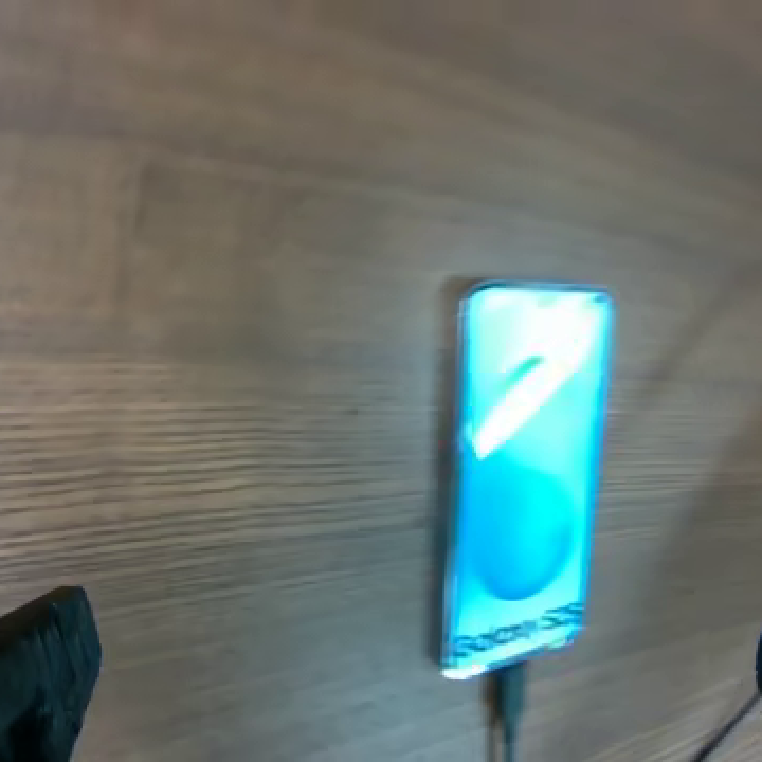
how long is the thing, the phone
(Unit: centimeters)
14.4 cm.
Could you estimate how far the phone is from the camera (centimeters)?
It's roughly 24.7 cm from the lens.
